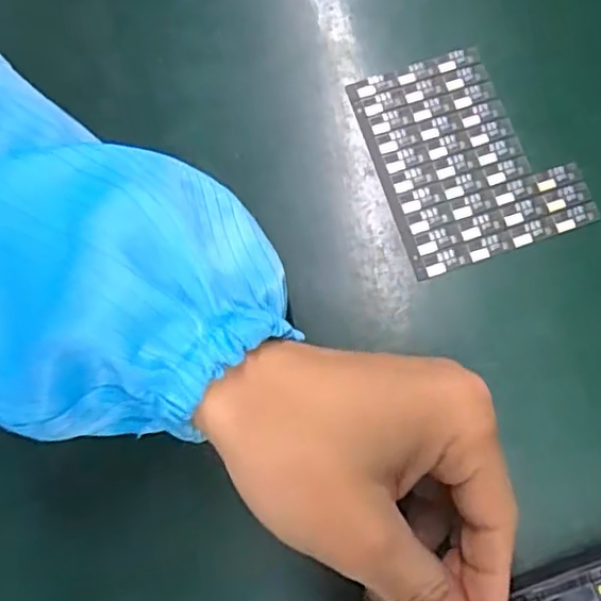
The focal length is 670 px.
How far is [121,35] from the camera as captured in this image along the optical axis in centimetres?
33.4

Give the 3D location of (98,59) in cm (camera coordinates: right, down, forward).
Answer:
(-9.4, -11.6, 32.6)

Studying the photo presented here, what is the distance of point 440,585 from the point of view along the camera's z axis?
205 mm

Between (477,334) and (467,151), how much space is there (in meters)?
0.08

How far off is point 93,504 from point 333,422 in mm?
132

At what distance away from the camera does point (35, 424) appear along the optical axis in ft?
0.70

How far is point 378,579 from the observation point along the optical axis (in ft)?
0.67

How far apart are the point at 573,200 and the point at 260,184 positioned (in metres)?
0.14

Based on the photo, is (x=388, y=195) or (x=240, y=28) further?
(x=240, y=28)

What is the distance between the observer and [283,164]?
1.000ft

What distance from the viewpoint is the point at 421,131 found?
295 mm

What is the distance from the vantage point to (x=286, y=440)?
0.647 ft

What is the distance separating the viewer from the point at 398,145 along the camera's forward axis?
295mm

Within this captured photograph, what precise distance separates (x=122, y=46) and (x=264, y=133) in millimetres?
85

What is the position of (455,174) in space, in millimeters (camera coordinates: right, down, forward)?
(70, -57, 289)

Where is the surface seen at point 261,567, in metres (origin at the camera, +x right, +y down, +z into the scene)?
(-0.013, 0.102, 0.272)

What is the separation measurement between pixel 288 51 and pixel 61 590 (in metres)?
0.25

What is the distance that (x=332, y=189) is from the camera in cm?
29.5

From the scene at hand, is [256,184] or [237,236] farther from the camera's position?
[256,184]

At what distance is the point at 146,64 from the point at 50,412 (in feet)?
0.62

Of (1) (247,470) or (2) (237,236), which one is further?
(2) (237,236)

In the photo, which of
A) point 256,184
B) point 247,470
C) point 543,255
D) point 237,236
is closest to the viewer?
point 247,470

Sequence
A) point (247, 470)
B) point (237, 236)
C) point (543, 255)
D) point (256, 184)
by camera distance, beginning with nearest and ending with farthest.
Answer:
point (247, 470) → point (237, 236) → point (543, 255) → point (256, 184)
